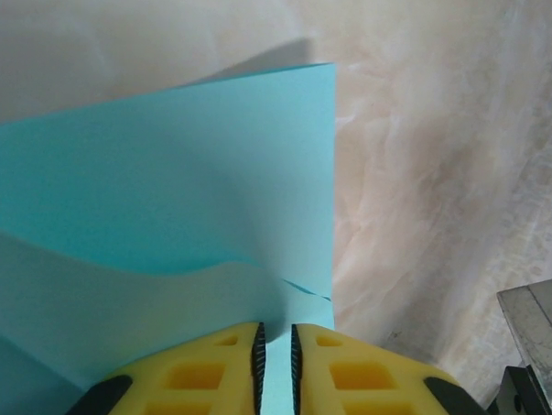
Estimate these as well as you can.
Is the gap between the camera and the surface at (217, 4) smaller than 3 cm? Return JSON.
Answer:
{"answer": false}
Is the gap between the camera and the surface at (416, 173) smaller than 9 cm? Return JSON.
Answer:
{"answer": false}
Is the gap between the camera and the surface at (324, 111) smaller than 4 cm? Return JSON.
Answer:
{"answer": false}
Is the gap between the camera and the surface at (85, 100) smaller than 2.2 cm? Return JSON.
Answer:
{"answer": false}
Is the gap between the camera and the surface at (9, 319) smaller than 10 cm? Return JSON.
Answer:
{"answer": true}
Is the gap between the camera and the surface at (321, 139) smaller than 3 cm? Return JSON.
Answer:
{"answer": false}
